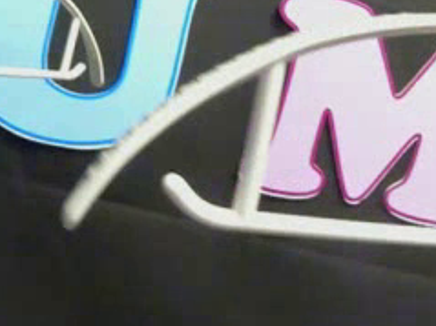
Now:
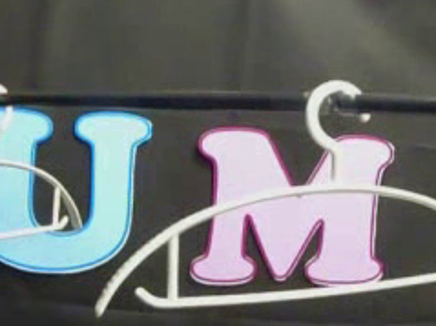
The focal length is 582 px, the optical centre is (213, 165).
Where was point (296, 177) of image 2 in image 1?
[396, 77]
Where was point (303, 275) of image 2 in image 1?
[381, 203]
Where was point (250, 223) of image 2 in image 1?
[330, 121]
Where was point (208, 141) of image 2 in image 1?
[294, 4]
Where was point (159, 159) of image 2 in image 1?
[225, 18]
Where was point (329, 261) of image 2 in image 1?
[416, 190]
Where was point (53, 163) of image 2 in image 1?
out of view
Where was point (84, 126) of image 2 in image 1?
out of view
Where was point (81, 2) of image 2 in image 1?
out of view
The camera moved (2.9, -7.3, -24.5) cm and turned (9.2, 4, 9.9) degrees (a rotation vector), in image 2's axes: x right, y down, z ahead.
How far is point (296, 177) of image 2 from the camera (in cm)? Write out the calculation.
Same point in image 1: (396, 77)
Lens distortion: too large to triangulate
Depth ≈ 102.9 cm
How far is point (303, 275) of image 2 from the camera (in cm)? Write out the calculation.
Same point in image 1: (381, 203)
Lens distortion: too large to triangulate
Depth ≈ 103.1 cm
